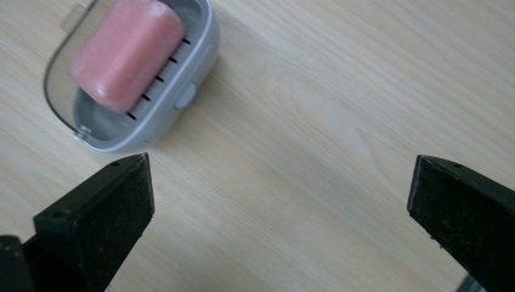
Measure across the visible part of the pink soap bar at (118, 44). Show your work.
Real span ≈ 4.8 cm
Opposite edges: (97, 28), (158, 73)
Span in the image = √((158 − 97)² + (73 − 28)²) = 76 px
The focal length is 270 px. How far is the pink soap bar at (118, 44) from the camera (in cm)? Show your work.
Distance = focal length × real span / span in the image = 270 × 4.8 / 76 = 17.1 cm
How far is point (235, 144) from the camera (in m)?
0.226
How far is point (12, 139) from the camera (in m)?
0.225
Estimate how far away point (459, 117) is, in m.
0.226
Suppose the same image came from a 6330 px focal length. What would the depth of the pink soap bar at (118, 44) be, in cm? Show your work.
Distance = focal length × real span / span in the image = 6330 × 4.8 / 76 = 399.8 cm
